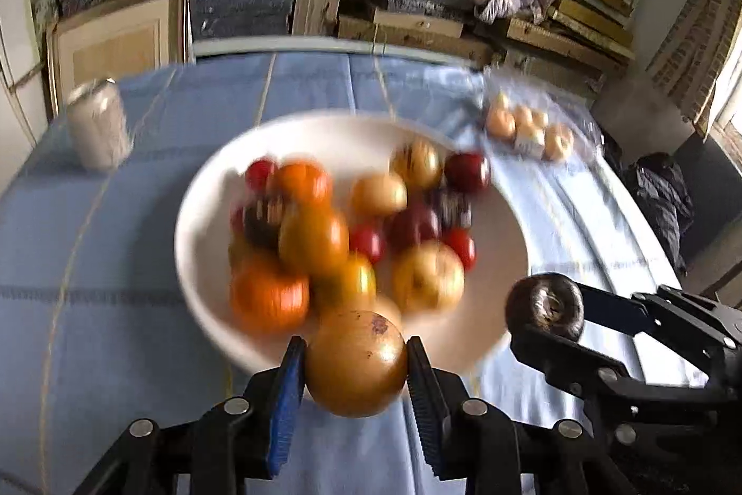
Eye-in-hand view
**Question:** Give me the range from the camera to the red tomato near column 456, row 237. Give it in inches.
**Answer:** 8.6 inches.

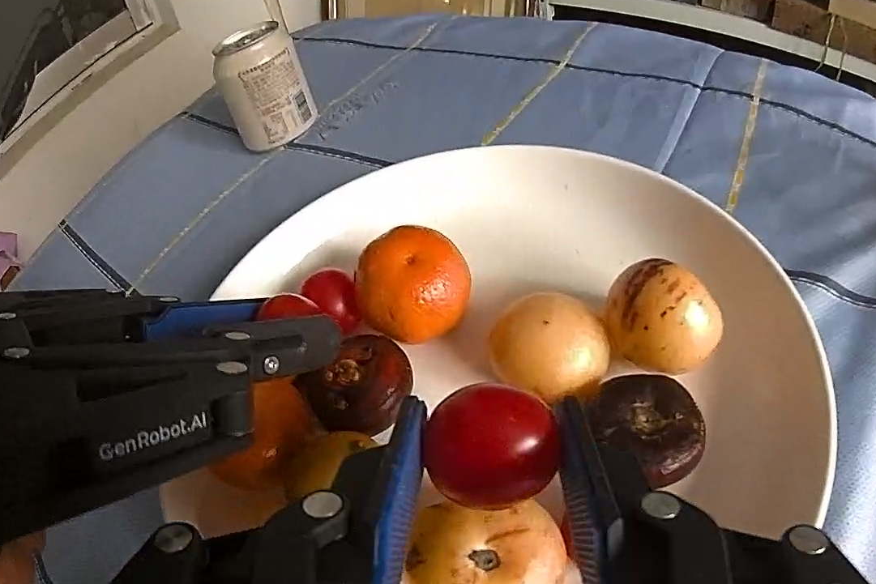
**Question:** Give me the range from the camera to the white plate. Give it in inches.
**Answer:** 9.6 inches.

